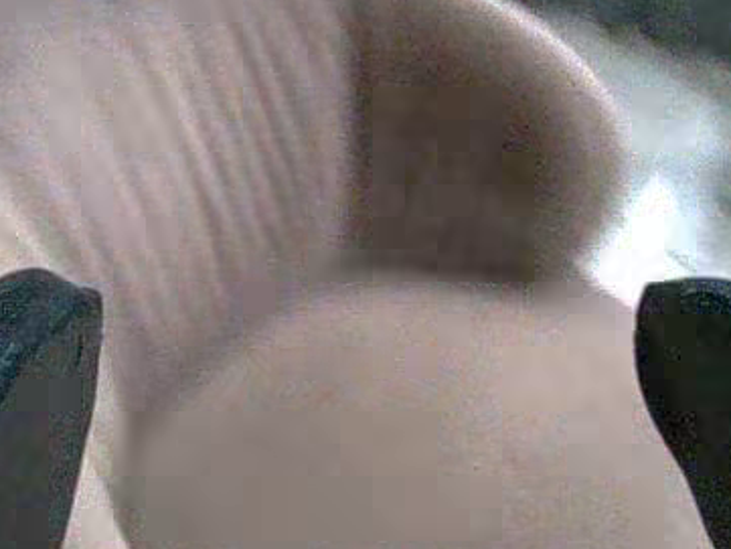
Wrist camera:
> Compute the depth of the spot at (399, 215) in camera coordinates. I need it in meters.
~0.805 m
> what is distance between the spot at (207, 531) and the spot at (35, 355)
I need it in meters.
~0.521 m
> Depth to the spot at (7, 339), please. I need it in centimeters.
~7.4 cm
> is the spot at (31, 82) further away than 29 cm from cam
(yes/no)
yes
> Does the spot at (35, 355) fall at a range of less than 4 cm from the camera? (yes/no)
no
